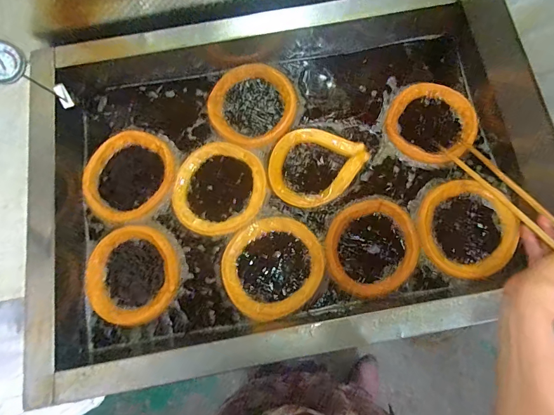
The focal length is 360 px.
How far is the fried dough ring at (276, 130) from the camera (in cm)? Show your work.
Edge pixels: (206, 106), (298, 106)
Real span ~ 17.2 cm
Span in the image = 298 - 206 = 92 px
Depth = focal length * real span / span in the image = 360 * 17.2 / 92 = 67.3 cm
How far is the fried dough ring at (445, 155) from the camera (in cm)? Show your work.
Edge pixels: (383, 124), (478, 124)
Real span ~ 17.6 cm
Span in the image = 478 - 383 = 95 px
Depth = focal length * real span / span in the image = 360 * 17.6 / 95 = 66.7 cm
